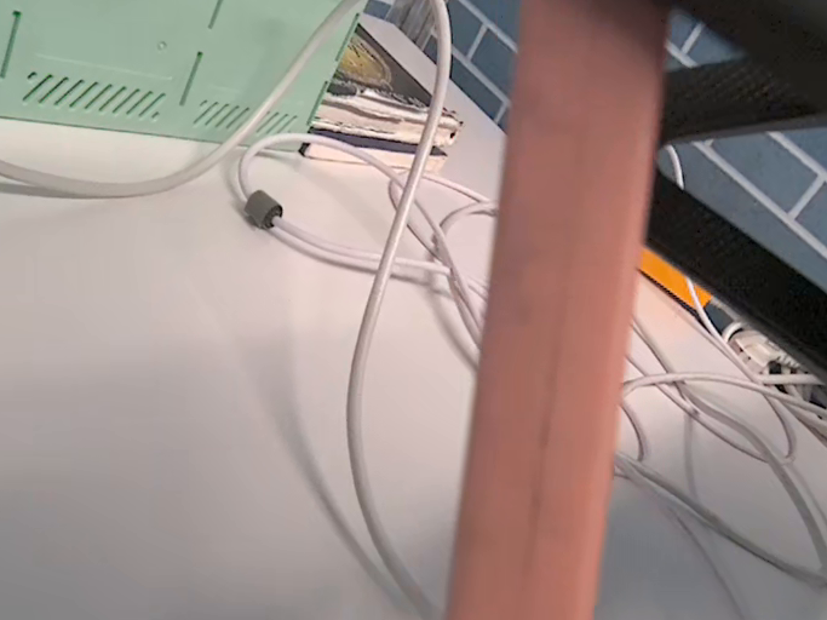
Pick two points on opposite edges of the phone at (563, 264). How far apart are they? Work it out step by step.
True span: about 1.2 cm
Endpoints: (492, 255), (637, 275)
Apparent span = sqrt((637 - 492)^2 + (275 - 255)^2) = 146 px
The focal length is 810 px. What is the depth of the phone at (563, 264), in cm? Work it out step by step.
Depth = focal length * true span / apparent span = 810 * 1.2 / 146 = 6.7 cm
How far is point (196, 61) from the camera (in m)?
0.349
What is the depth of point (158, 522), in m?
0.208
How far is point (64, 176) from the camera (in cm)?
28.8
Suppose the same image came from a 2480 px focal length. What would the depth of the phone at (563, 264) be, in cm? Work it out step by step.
Depth = focal length * true span / apparent span = 2480 * 1.2 / 146 = 20.4 cm
